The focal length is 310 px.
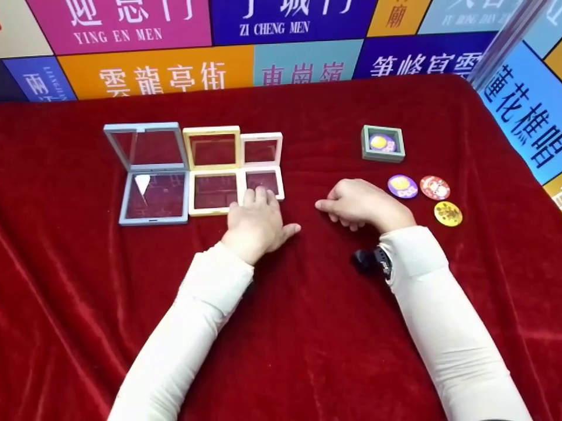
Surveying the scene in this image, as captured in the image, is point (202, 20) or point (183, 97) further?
point (183, 97)

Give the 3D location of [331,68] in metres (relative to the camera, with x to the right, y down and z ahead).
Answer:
(0.106, -0.307, 0.694)

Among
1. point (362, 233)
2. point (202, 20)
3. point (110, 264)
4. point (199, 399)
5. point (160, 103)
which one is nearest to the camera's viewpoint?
point (199, 399)

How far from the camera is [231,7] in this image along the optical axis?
0.555 m

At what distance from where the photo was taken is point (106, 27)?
531 millimetres

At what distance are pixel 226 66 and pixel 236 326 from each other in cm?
51.5

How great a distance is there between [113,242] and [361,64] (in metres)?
0.622

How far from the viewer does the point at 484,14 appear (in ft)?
2.168

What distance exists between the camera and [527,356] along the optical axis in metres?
0.431

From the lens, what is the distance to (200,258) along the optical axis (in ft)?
1.192

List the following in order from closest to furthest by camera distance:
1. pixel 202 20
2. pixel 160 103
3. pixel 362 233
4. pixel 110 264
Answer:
pixel 110 264
pixel 362 233
pixel 202 20
pixel 160 103

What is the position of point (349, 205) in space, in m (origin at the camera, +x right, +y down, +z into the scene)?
(0.096, -0.007, 0.454)

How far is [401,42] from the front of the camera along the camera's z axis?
2.242ft

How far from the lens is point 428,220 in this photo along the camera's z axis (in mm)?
536

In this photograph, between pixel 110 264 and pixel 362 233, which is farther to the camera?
pixel 362 233

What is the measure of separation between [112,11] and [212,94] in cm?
22.8

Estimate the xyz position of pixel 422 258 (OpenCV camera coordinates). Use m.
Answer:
(0.167, 0.058, 0.394)

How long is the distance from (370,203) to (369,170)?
0.514ft

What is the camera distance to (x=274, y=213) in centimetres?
42.9

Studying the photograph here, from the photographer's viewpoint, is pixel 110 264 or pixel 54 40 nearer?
pixel 110 264

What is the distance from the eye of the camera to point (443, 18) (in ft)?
2.137

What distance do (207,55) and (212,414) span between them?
615 mm

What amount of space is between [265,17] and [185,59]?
0.574 ft
